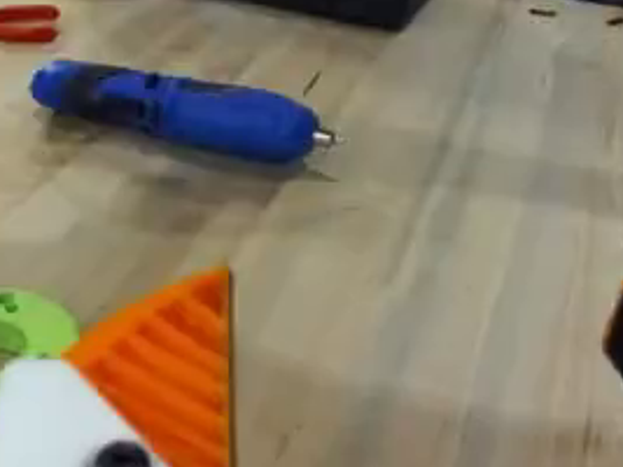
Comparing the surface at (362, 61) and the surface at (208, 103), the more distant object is the surface at (362, 61).
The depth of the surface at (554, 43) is 82 centimeters.
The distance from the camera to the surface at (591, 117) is 69 centimeters.
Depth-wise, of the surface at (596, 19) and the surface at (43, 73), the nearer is the surface at (43, 73).
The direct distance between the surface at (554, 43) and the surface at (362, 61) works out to 20 centimeters.
